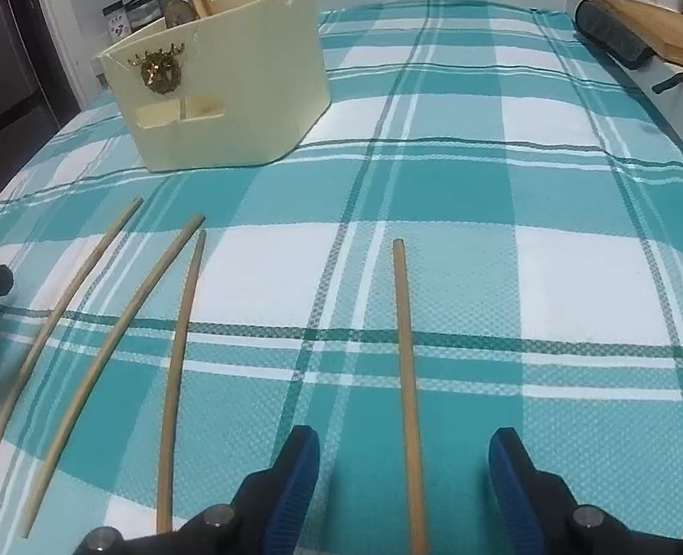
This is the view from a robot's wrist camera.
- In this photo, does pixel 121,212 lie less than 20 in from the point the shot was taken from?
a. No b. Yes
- b
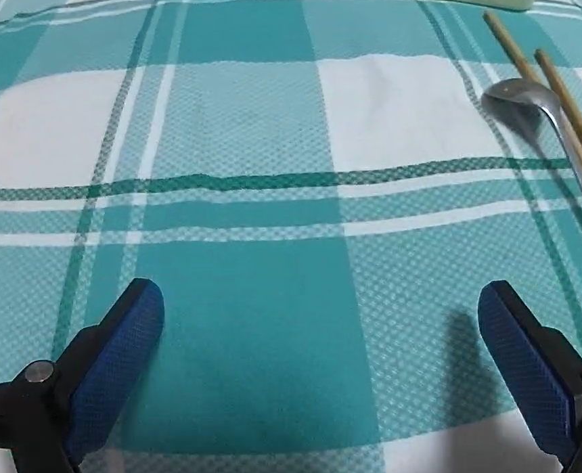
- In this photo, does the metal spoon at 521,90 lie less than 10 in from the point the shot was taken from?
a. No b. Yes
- b
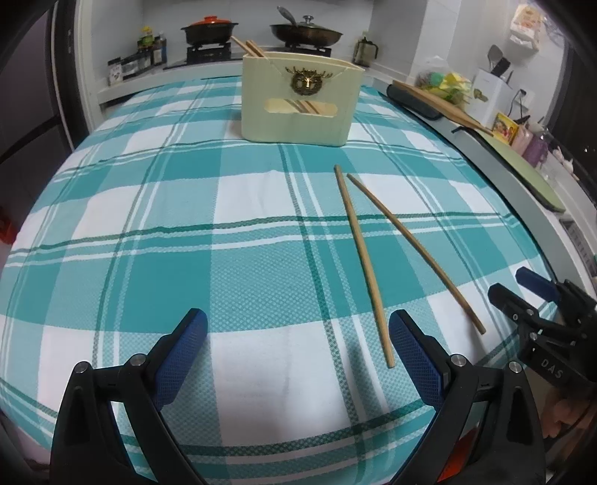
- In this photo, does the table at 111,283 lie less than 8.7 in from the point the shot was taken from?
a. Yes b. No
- a
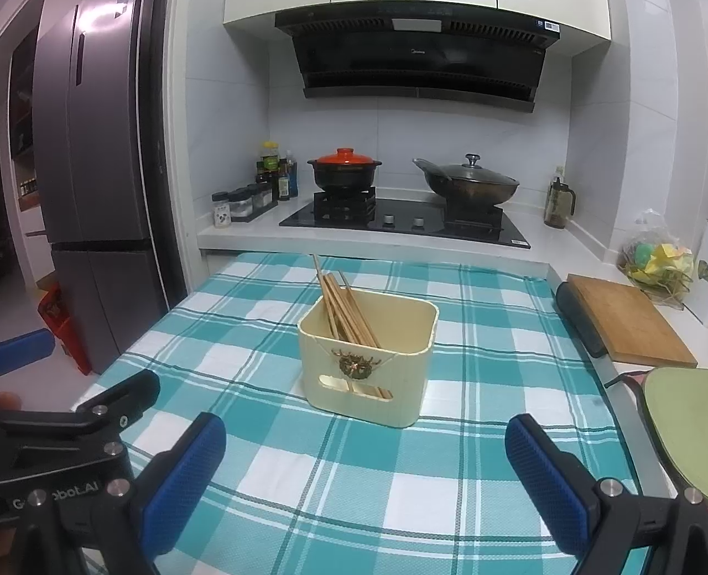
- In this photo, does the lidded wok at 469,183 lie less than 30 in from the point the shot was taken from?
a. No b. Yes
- a
